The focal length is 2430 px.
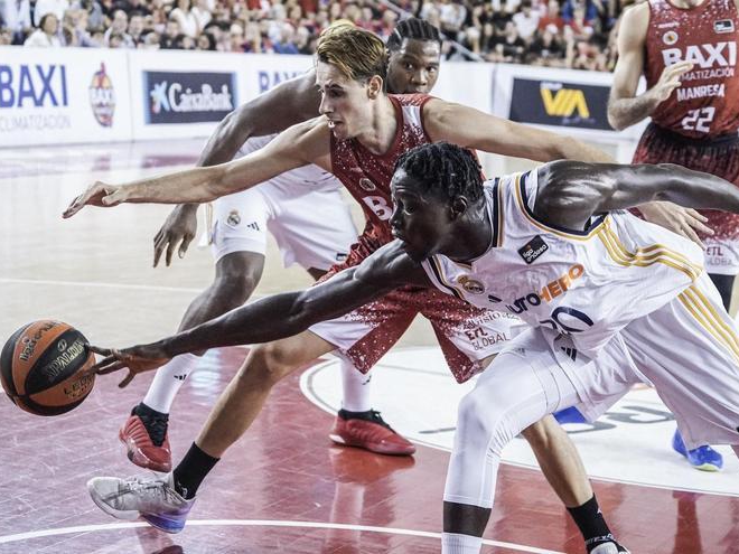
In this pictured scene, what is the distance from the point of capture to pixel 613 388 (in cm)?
761

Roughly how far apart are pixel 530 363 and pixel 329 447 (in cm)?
345

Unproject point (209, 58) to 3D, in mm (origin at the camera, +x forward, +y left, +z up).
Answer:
(36886, 2422, 3315)

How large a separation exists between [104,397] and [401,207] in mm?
5419

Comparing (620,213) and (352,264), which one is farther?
(352,264)

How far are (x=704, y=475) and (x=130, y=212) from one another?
14.3 meters

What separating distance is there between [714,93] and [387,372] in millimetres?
3002

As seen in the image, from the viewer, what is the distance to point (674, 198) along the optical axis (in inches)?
285

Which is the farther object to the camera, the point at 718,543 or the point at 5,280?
the point at 5,280

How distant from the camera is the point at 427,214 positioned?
6.58 metres

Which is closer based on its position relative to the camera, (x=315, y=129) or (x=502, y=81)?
(x=315, y=129)

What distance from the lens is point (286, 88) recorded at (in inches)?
405

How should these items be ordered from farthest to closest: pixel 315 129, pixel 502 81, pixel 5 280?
1. pixel 502 81
2. pixel 5 280
3. pixel 315 129

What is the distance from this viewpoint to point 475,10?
46643 millimetres

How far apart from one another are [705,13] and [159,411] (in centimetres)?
315

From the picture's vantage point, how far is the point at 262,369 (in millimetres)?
8661

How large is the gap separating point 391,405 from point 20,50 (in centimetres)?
2081

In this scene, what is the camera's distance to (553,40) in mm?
44627

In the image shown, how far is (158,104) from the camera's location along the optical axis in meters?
36.0

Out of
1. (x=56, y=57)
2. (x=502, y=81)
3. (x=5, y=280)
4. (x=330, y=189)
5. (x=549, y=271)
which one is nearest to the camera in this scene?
(x=549, y=271)

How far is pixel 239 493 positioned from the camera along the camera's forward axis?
9469 millimetres

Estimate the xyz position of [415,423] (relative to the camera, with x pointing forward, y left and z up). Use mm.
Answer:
(11468, -220, -693)

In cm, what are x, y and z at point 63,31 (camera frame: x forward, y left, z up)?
(3496, 440, 352)
